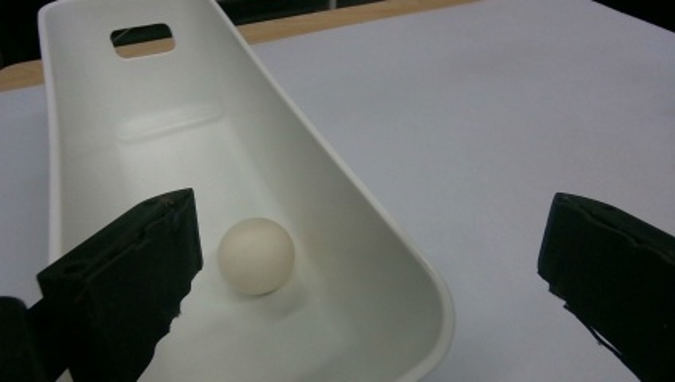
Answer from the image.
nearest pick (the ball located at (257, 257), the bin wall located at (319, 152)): the bin wall
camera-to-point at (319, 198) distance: 164 mm
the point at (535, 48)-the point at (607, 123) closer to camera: the point at (607, 123)
